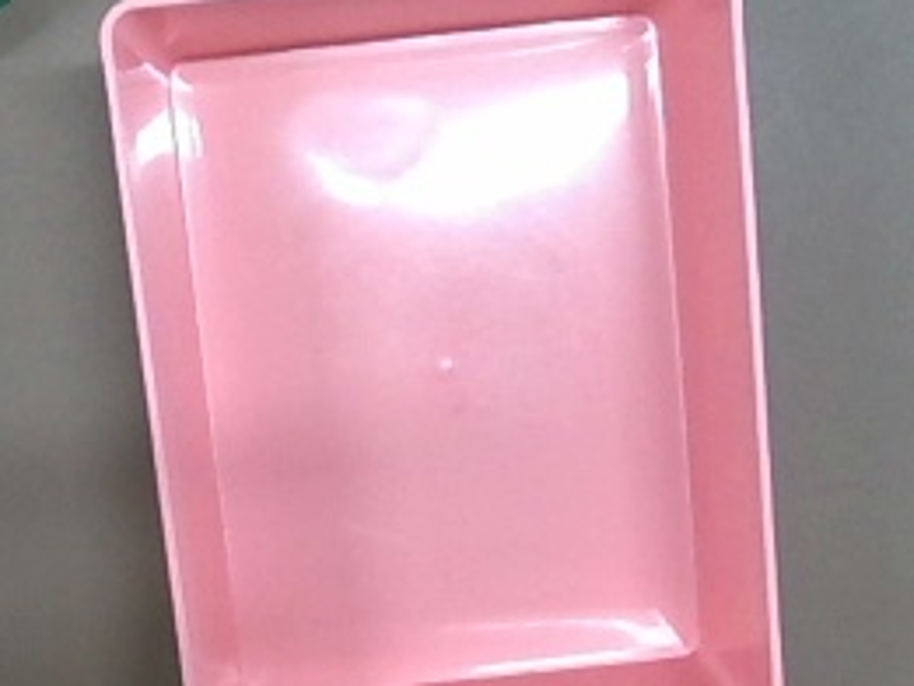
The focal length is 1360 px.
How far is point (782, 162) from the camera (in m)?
0.612
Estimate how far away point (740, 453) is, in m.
0.556
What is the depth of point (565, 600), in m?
0.642
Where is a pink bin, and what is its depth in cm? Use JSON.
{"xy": [442, 257], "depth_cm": 61.6}
